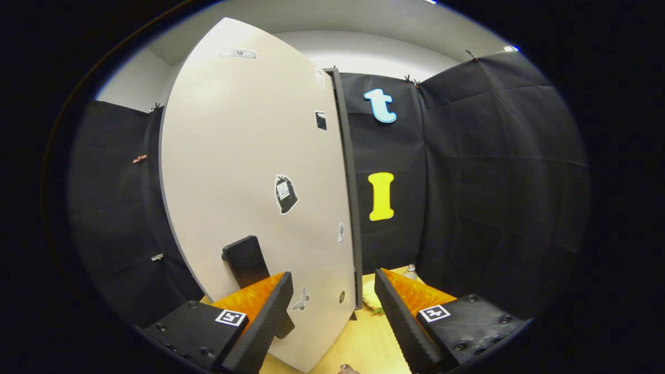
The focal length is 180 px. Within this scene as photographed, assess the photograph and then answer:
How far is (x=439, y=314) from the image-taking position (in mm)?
56

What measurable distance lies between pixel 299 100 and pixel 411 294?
1.034ft

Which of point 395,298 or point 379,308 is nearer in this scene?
point 395,298

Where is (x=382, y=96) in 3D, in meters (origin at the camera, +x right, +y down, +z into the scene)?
(0.323, -0.691, 1.019)

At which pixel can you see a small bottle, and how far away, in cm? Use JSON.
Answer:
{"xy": [411, 271], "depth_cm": 60.7}

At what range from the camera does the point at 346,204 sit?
412 millimetres

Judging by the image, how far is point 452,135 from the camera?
2.860 ft

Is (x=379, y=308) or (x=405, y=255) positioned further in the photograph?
(x=405, y=255)

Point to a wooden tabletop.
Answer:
[360, 340]

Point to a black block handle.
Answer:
(246, 261)

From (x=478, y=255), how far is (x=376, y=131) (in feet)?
3.42

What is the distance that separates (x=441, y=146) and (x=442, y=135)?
0.274ft

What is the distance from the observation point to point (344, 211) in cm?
39.9

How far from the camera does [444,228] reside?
999 mm

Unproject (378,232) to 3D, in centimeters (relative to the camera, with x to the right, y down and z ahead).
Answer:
(29.6, 33.1, 110.4)

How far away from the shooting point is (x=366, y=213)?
3.519 feet

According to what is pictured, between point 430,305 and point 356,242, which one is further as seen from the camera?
point 356,242

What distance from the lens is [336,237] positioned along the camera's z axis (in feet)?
1.16

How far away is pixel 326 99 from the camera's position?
13.98 inches

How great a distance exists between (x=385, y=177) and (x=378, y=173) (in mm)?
59
